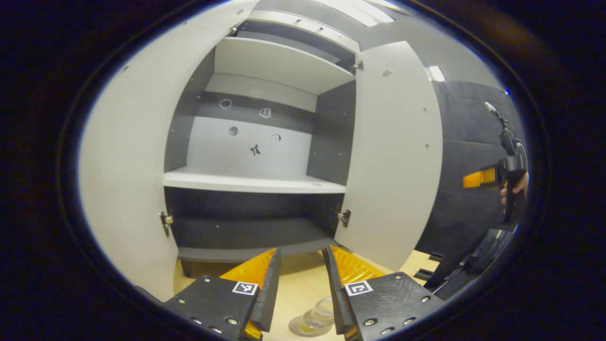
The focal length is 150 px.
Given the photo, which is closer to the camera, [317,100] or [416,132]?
[416,132]

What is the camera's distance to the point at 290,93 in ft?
2.057

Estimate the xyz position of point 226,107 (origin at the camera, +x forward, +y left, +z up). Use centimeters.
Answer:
(49.7, 30.2, 29.4)

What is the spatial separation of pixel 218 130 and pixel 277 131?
0.828 feet

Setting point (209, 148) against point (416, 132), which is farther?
point (209, 148)

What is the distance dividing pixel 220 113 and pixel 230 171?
10.55 inches

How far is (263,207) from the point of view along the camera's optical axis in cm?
58.5

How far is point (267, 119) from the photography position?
59.8 cm

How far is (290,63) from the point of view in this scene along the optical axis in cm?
41.1

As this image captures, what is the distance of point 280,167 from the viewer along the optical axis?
0.677 meters

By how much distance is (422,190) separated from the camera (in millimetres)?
247

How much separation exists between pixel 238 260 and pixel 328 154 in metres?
0.501

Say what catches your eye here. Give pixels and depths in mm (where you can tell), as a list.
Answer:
- clear bottle [321,312]
- round transparent coaster [303,327]
- wooden counter [298,284]: 316 mm
- cabinet [255,156]: 605 mm

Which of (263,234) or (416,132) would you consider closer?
(416,132)

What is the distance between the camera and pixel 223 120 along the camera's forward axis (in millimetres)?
502

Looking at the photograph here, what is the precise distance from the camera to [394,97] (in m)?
0.311

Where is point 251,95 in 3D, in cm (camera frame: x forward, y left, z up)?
(54.0, 21.5, 36.7)

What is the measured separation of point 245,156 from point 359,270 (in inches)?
23.06
